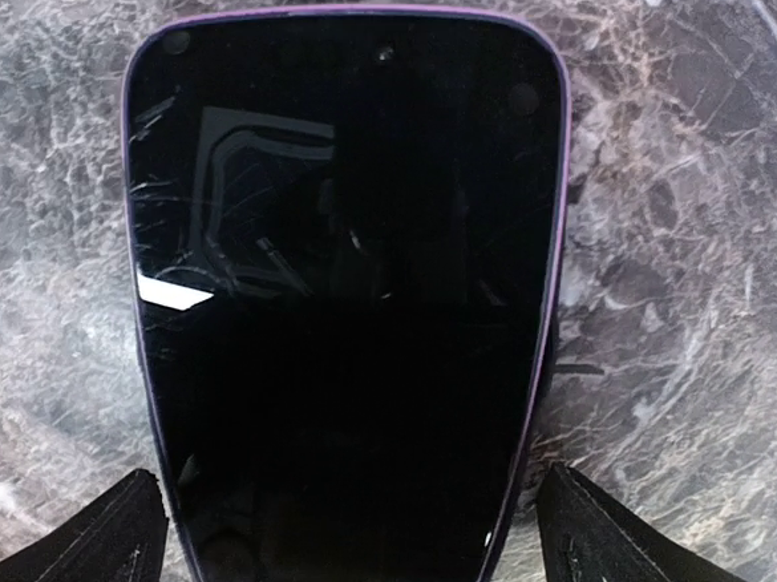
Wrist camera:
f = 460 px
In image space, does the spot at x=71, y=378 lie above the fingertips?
Yes.
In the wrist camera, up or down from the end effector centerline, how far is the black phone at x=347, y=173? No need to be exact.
Up: 7 cm.
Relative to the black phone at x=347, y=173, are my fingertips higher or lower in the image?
Lower.
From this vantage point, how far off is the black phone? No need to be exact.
7 cm.
